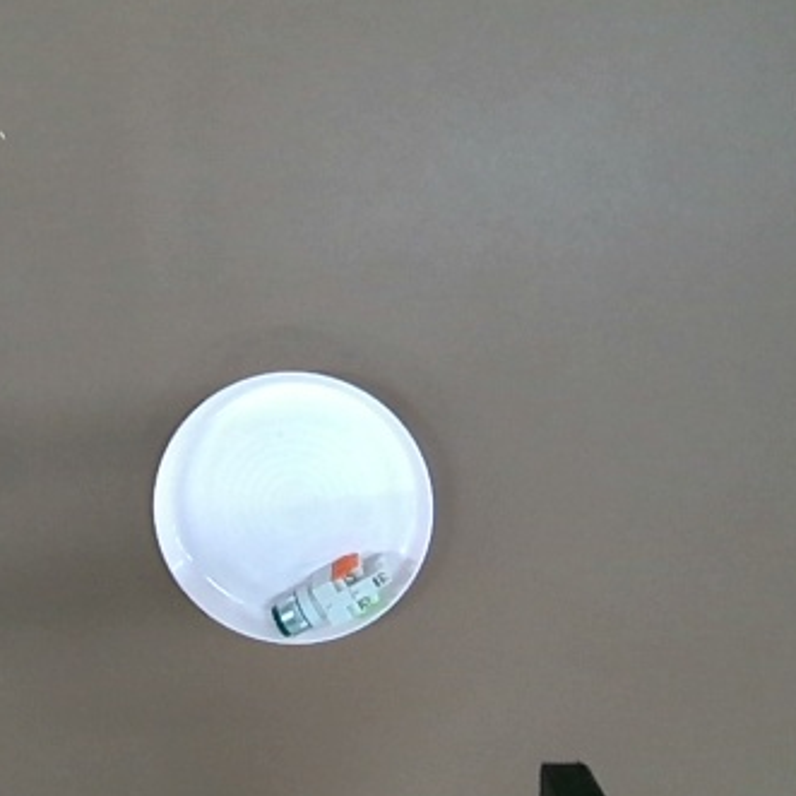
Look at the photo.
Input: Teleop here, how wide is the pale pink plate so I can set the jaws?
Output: 18.5 centimetres
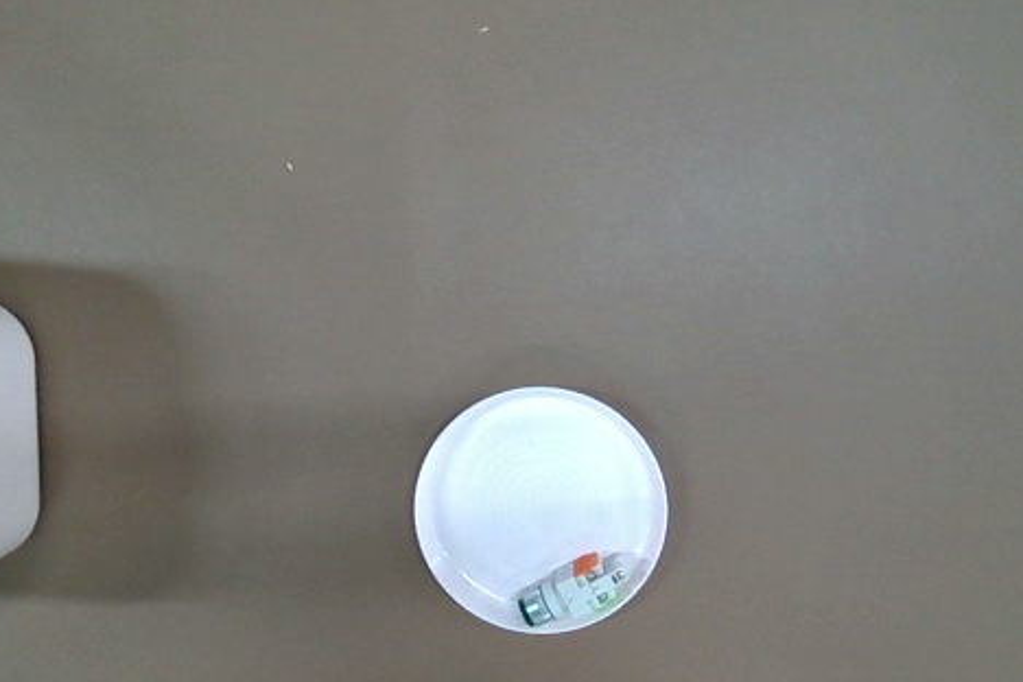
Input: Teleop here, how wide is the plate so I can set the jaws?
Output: 18.6 centimetres
